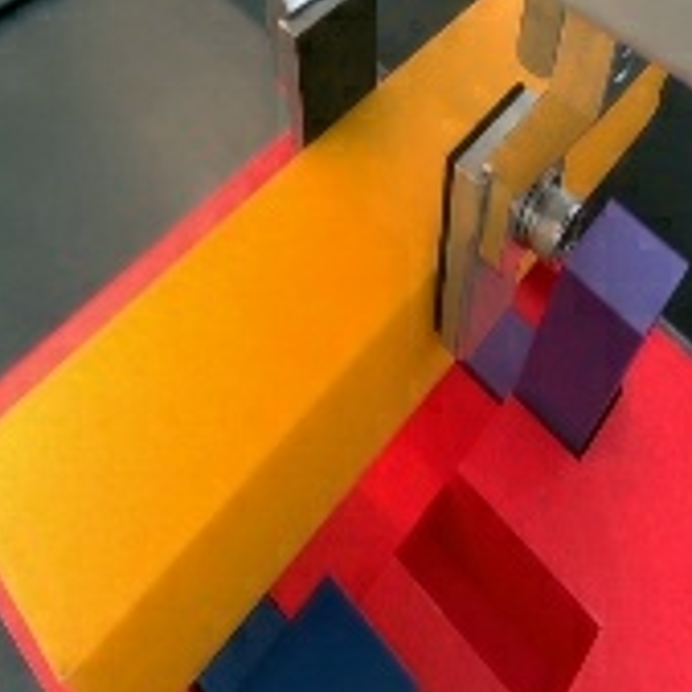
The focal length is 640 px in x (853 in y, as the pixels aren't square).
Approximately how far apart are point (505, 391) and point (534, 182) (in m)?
0.154

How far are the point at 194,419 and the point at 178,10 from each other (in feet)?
1.184

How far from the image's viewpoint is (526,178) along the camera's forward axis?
0.337ft

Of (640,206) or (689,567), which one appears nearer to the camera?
(689,567)

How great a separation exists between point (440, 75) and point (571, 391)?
10.5 cm

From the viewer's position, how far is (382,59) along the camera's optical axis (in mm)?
391

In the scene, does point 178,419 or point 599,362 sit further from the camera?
point 599,362

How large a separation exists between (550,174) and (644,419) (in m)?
0.160

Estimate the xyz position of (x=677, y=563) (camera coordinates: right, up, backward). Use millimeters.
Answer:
(114, -56, -213)

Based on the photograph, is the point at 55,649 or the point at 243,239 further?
the point at 243,239

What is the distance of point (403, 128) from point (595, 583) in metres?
0.137

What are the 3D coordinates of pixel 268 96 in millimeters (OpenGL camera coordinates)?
(-46, 111, -385)

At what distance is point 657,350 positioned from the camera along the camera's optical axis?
9.89 inches

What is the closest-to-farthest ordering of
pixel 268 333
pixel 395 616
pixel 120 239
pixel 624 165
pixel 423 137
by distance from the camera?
pixel 268 333
pixel 423 137
pixel 395 616
pixel 624 165
pixel 120 239

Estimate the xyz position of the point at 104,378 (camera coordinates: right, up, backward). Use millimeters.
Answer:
(-42, -4, -111)

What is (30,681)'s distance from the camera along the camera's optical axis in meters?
0.238

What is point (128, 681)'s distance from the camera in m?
0.102

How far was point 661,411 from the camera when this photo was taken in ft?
0.784

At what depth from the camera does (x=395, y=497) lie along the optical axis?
0.230 m

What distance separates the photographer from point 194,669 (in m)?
0.119

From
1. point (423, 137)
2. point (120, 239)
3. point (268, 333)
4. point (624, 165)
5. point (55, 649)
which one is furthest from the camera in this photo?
point (120, 239)

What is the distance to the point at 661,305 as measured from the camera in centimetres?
19.2

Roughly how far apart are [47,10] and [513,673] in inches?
15.48
